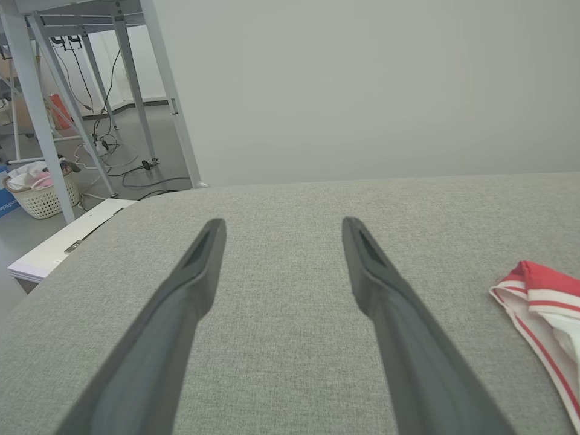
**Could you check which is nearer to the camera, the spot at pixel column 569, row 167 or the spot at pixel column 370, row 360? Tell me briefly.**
Pretty sure it's the spot at pixel column 370, row 360.

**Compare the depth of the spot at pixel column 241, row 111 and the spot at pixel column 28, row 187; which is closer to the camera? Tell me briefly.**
The spot at pixel column 241, row 111, by the look of it.

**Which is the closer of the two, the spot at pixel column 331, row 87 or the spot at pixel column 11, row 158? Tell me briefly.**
the spot at pixel column 331, row 87

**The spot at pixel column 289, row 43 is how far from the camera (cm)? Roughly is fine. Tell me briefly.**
54 cm, roughly.

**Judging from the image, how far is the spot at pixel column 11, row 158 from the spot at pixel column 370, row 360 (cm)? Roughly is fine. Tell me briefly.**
I get 275 cm.

